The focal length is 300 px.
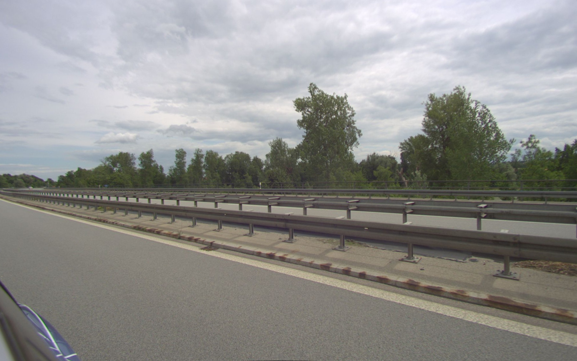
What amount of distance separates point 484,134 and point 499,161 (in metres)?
4.34

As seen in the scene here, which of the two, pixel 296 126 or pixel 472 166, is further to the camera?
pixel 296 126

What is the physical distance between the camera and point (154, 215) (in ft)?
39.5

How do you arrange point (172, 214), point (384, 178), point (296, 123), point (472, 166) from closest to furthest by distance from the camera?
point (172, 214), point (472, 166), point (296, 123), point (384, 178)

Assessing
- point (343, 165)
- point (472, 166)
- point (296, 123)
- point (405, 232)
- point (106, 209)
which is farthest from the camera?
point (296, 123)

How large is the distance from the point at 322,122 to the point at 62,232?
44.0 meters

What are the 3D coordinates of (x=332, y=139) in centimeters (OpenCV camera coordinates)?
(783, -626, 4815)

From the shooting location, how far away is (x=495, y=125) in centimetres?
4453

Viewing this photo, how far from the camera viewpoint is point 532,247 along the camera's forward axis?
3.78m

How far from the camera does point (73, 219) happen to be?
13.8 m

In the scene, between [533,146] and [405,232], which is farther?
[533,146]

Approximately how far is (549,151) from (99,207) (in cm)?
5562

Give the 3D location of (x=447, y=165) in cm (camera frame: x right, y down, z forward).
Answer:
(2651, -230, 4861)

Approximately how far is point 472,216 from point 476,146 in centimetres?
5125

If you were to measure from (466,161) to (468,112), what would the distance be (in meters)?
7.13

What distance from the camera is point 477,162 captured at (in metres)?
42.7

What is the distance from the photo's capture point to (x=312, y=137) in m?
48.8

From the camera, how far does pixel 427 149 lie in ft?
194

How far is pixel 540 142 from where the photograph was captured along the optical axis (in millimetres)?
45011

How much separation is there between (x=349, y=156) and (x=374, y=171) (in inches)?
1263

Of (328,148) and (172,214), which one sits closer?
(172,214)

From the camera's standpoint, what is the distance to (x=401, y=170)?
5471 cm

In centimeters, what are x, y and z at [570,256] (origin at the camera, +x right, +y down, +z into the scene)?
(337, 88, 352)
